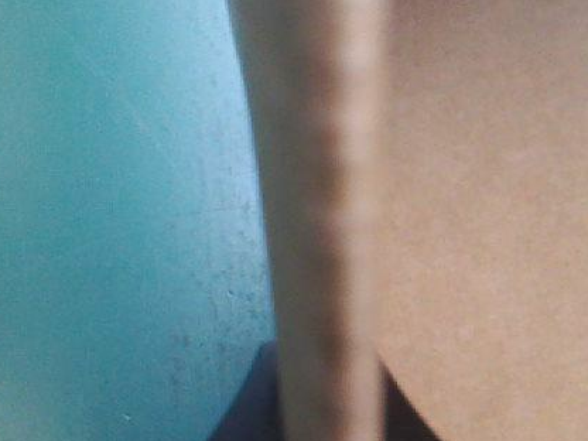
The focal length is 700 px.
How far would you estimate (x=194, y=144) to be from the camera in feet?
1.206

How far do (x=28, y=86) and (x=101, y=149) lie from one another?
0.051m

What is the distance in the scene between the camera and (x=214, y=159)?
36.6cm

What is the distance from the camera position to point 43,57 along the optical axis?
375 mm

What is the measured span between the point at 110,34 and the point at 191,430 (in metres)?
0.210

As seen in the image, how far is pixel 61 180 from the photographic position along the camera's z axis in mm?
363

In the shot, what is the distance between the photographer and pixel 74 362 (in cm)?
34.5

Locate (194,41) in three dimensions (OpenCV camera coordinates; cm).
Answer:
(-5.4, -9.7, 37.9)

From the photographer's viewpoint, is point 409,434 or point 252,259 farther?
point 252,259

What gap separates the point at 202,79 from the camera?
0.375 meters

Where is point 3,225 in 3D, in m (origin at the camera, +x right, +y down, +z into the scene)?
(-0.145, 0.002, 0.358)

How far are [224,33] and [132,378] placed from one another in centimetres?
18.6

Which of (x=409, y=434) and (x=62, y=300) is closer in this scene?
(x=409, y=434)

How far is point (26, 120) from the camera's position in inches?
14.51

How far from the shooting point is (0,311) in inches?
13.76

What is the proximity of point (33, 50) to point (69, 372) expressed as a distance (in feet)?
0.557

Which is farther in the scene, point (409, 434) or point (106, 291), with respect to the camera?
point (106, 291)

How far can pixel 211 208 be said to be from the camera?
361 mm

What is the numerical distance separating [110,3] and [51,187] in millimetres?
106

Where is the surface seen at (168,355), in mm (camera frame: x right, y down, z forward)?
(-61, 66, 346)

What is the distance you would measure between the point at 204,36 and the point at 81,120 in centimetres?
7.9
